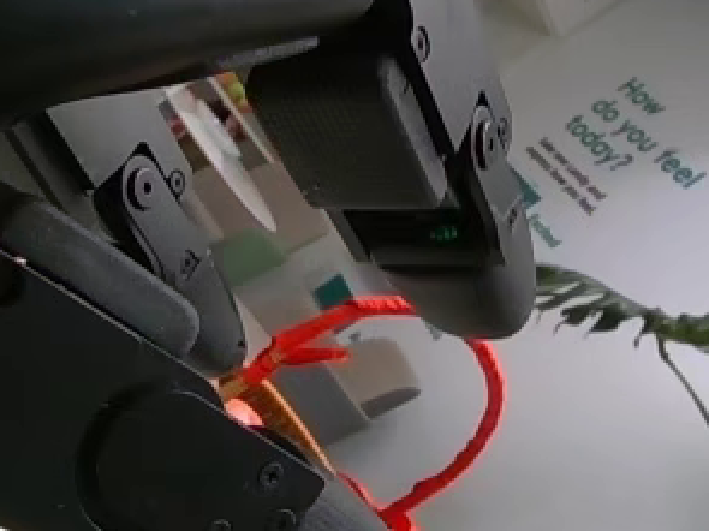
1. How much distance separates the camera from the spot at x=395, y=354? I need it in meters. Number only.
3.44
2. Please estimate how far the spot at x=626, y=496 lies from the spot at x=690, y=37. I need it in meters. Number only.
2.05
3. Guess how far the spot at x=626, y=496 is from the lens. I need it in meters. Number only.
2.87
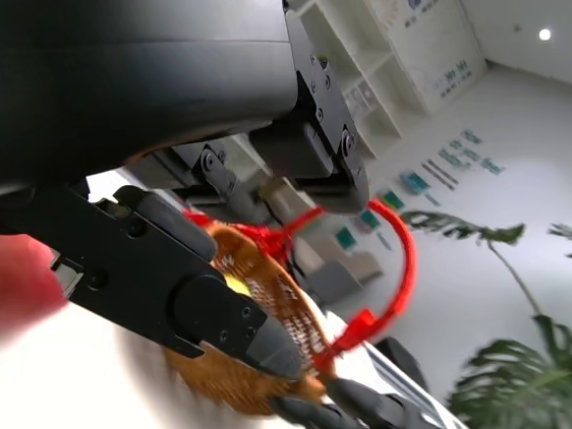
4. How much distance separates the camera from the spot at x=564, y=316? I need it in meters. Number only.
2.37
5. Please estimate how far the spot at x=393, y=356 lies from the spot at x=564, y=316. I need it in meters. Number only.
1.09
6. Guess how far the spot at x=421, y=149 is from the lens. I need it in meters. Number only.
3.98
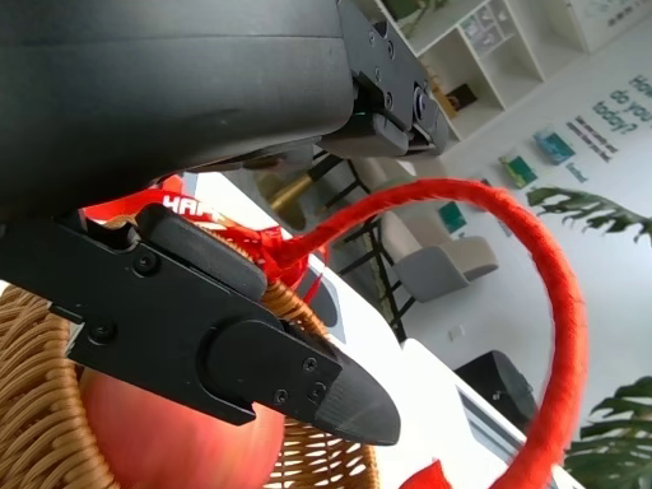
7. How much distance separates the camera from the spot at x=506, y=266? I need it in meters. Number only.
3.16
8. Please estimate how far the spot at x=506, y=266 lies from the spot at x=498, y=306. I need it in meters. Number only.
0.28
9. Guess how far the spot at x=474, y=313 is from the lens. I need it in meters. Number only.
3.12
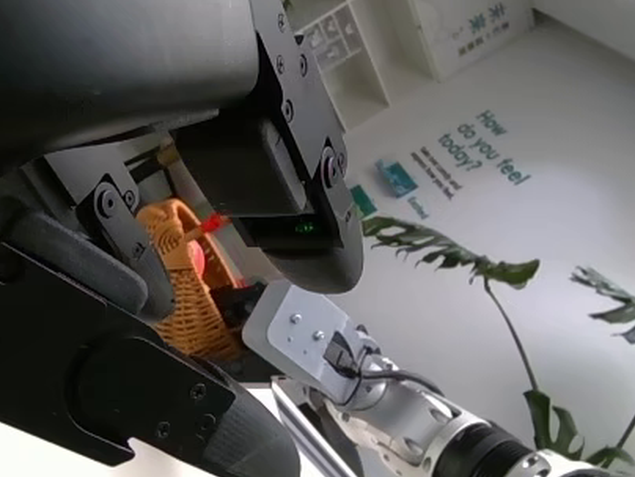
10. How much distance separates the camera from the spot at x=55, y=336? I need it in meters. Number only.
0.09
11. Please estimate how far the spot at x=436, y=254 lies from the spot at x=393, y=21. I need it in meters. Number only.
2.70
12. Guess how far the spot at x=436, y=254 is from the lens. I need it in meters. Number only.
2.17
